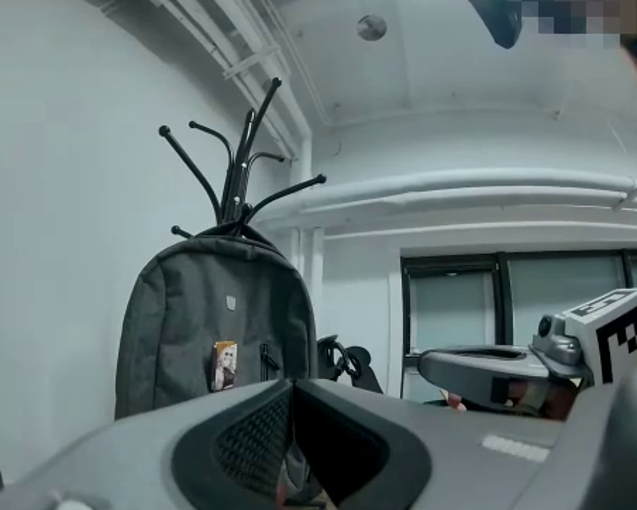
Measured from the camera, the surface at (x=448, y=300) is 172.4cm away.
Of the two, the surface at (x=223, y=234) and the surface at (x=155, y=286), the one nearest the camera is the surface at (x=155, y=286).
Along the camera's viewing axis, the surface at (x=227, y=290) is 31.2cm out.
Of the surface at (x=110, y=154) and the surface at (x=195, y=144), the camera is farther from the surface at (x=195, y=144).
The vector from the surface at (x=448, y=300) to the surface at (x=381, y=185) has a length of 119.5cm.
